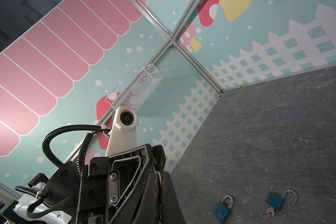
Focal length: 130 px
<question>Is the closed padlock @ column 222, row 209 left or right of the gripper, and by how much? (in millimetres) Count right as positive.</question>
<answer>+165</answer>
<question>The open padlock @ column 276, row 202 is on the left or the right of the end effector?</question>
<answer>right</answer>
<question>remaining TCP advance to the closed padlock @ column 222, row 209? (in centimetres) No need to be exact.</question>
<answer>14</answer>
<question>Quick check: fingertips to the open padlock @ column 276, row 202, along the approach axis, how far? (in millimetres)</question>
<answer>100</answer>
